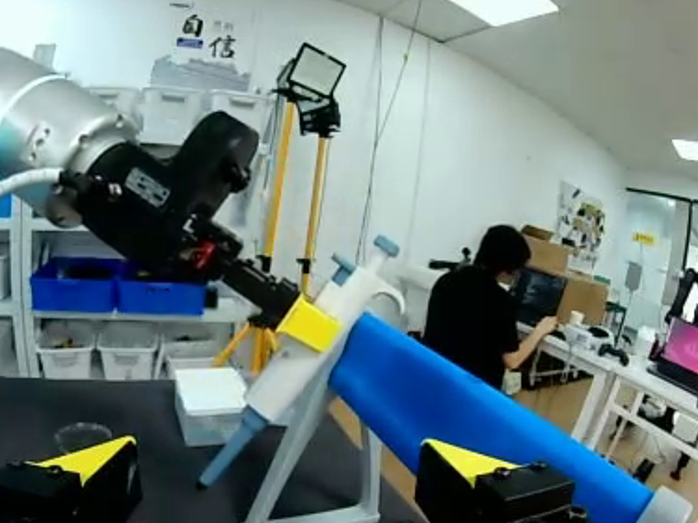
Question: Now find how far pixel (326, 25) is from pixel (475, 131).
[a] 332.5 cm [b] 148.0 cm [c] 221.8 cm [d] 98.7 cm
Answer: b

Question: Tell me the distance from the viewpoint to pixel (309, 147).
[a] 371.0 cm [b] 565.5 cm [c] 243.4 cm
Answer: c

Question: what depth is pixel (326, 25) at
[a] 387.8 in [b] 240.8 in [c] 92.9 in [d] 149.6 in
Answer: c

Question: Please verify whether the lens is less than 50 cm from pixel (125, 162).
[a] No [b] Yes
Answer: b

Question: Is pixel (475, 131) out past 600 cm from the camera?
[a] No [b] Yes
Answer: a

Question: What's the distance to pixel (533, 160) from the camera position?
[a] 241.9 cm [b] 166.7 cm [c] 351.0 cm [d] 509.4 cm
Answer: c

